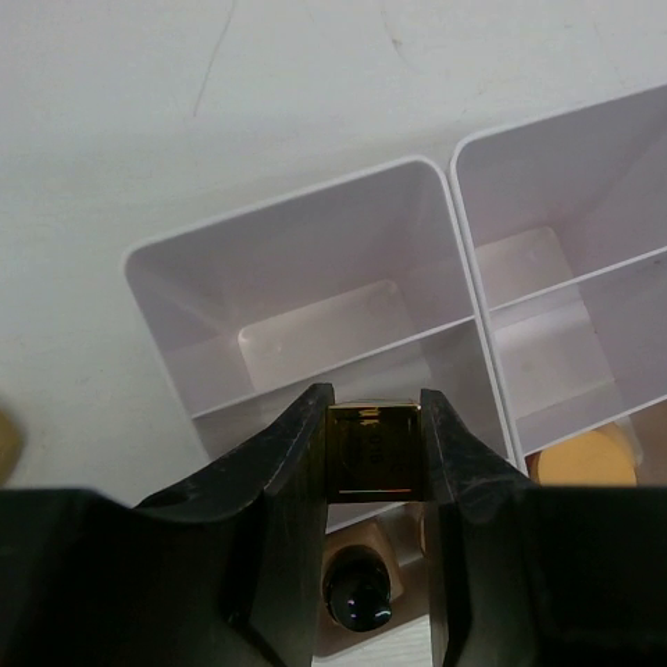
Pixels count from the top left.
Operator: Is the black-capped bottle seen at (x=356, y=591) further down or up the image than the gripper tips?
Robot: Down.
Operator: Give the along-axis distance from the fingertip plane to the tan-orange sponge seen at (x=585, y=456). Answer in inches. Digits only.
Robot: 0.6
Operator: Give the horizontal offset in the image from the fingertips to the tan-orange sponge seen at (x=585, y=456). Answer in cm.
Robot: right: 7.7
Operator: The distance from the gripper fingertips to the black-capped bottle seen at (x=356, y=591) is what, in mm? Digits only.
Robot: 69
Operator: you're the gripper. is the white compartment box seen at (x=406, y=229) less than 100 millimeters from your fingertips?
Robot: Yes.
